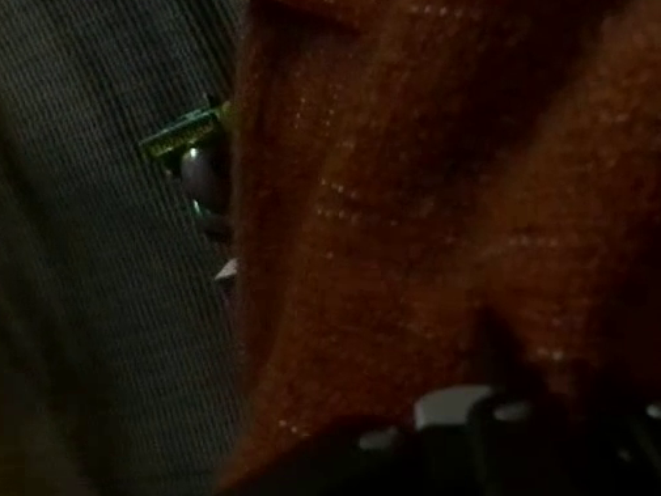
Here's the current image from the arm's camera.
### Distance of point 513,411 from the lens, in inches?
5.1 inches

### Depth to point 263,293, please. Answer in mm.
364 millimetres

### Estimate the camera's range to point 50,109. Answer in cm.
60.7 centimetres

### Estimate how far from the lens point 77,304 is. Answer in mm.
654 millimetres

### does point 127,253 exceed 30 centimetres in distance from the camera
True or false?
true

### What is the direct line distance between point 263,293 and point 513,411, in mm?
241 millimetres

